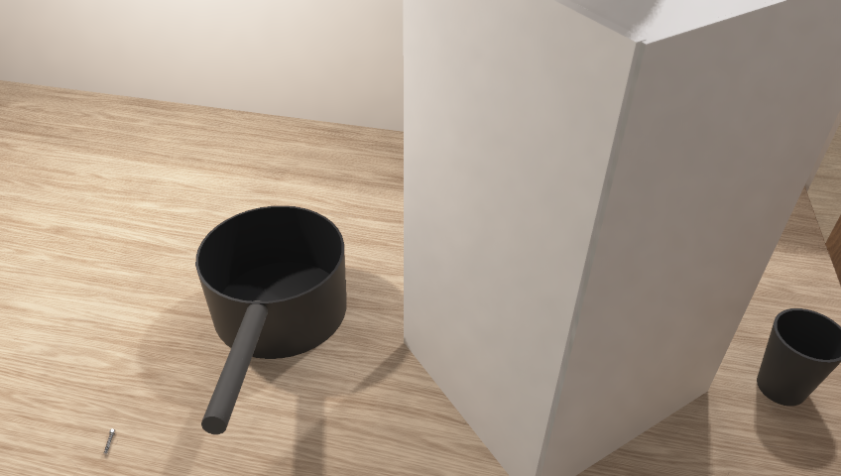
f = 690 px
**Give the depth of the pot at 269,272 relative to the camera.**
From the lens, the pot at 269,272 is about 89.9 centimeters away.

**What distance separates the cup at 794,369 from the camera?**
The distance from the camera to the cup at 794,369 is 71.1 centimeters.

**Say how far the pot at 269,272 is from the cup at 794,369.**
The distance separating the pot at 269,272 and the cup at 794,369 is roughly 62.3 centimeters.

